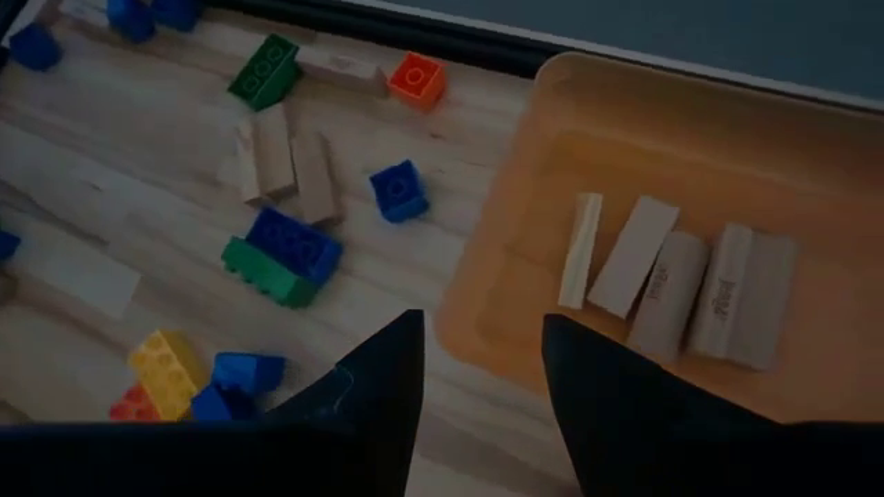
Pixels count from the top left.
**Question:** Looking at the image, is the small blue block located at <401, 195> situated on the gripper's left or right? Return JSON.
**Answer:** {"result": "left"}

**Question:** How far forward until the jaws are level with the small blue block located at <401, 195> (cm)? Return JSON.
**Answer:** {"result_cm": 20.6}

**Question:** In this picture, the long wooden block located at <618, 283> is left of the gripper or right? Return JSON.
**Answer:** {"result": "right"}

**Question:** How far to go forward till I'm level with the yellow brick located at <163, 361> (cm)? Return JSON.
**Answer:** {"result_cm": 17.2}

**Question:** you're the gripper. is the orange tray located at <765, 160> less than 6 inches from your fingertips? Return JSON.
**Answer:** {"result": false}

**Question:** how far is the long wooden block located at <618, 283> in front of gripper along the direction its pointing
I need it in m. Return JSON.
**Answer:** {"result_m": 0.146}

